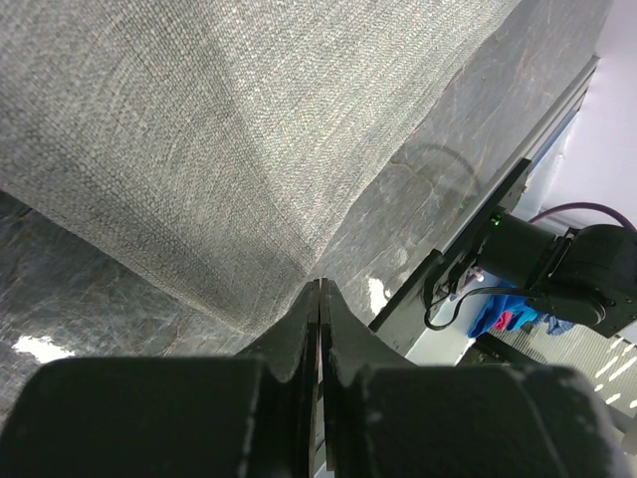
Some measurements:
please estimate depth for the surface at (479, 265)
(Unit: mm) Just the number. 392
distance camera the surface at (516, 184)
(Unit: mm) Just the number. 411
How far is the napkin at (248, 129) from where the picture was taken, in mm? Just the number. 115
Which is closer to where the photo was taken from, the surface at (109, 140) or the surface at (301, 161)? surface at (109, 140)
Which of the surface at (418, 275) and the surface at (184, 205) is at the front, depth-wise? surface at (184, 205)
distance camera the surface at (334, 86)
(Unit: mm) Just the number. 135
